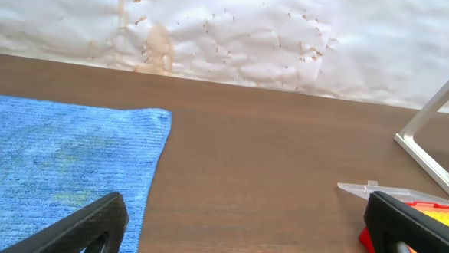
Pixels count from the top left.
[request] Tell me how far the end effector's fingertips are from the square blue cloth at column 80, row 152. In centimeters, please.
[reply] Right now, the square blue cloth at column 80, row 152 is 32.0 cm from the gripper tips.
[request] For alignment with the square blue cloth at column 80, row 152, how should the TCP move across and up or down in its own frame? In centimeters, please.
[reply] To line the gripper up with the square blue cloth at column 80, row 152 in its own frame, it should move 22.8 cm to the left and 11.9 cm down.
